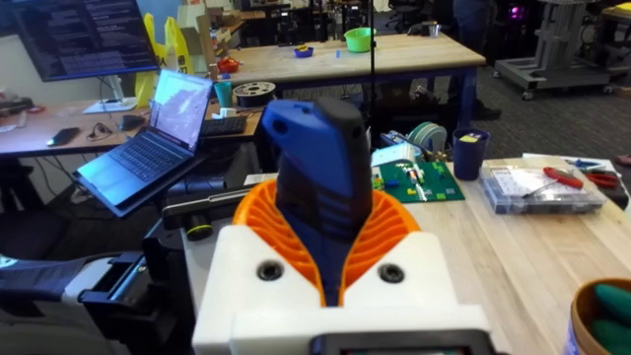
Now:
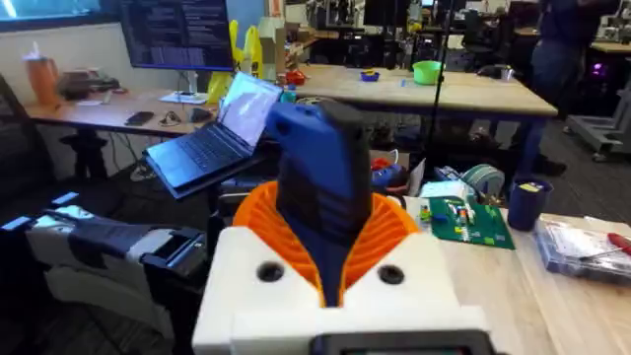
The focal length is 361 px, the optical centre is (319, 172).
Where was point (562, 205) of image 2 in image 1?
[502, 146]
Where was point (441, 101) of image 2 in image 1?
[377, 66]
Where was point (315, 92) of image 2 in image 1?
[250, 77]
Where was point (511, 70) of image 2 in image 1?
[437, 25]
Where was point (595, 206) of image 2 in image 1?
[531, 141]
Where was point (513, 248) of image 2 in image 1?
[463, 198]
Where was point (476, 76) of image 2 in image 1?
[406, 36]
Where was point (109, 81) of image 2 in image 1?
[20, 101]
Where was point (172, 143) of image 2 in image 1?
[105, 158]
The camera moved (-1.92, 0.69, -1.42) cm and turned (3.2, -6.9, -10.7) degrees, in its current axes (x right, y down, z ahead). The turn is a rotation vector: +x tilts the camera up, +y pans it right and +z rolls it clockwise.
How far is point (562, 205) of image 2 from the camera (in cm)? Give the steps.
Same point in image 1: (502, 146)
Lens distortion: small
With the camera's turn undone = (502, 146) rotated by (-3.2, 6.9, 10.7) degrees = (560, 206)
Shift in x = 560 − 562 = -2 px, too small to triangulate
Depth ≈ 249.8 cm
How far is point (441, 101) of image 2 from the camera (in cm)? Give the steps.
Same point in image 1: (377, 66)
Lens distortion: small
With the camera's turn undone = (377, 66) rotated by (-3.2, 6.9, 10.7) degrees = (439, 101)
Shift in x = 439 − 441 = -2 px, too small to triangulate
Depth ≈ 211.2 cm
